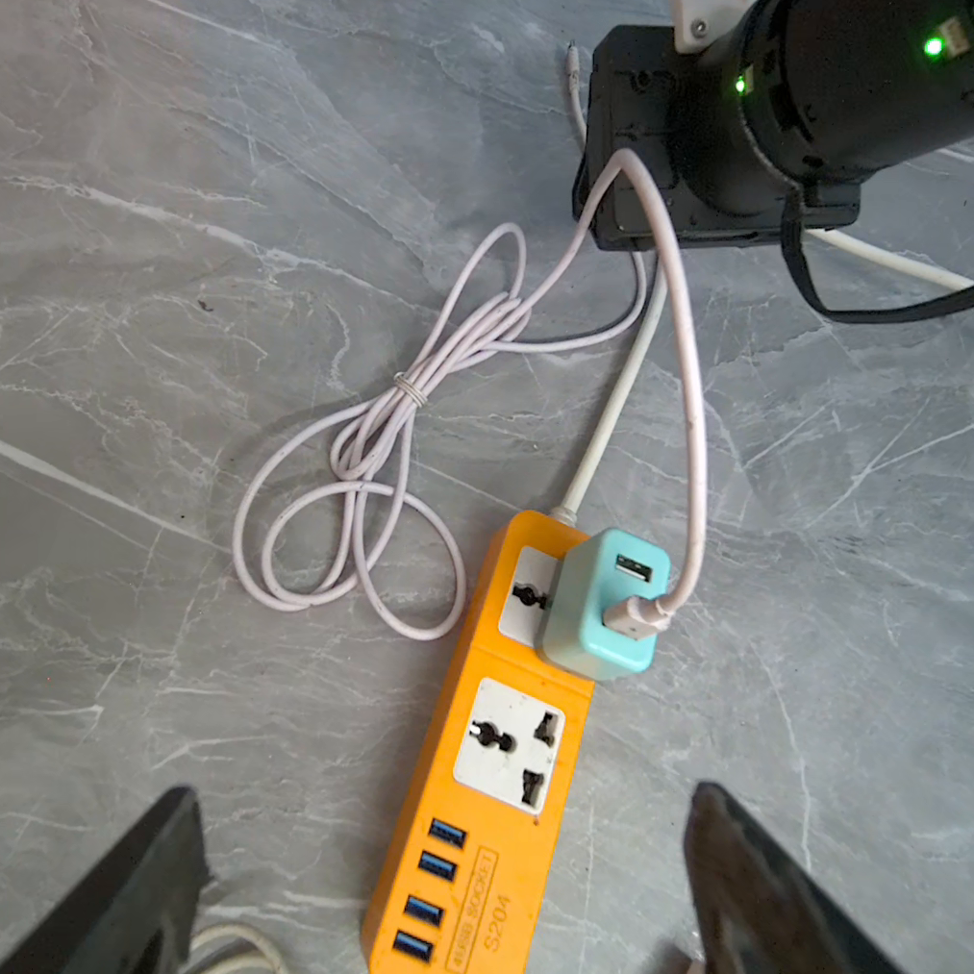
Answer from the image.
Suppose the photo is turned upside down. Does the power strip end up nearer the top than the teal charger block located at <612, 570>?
Yes.
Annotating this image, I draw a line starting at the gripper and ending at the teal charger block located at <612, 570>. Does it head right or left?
Right.
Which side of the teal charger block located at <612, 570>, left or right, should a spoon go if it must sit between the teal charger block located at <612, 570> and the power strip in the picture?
Left.
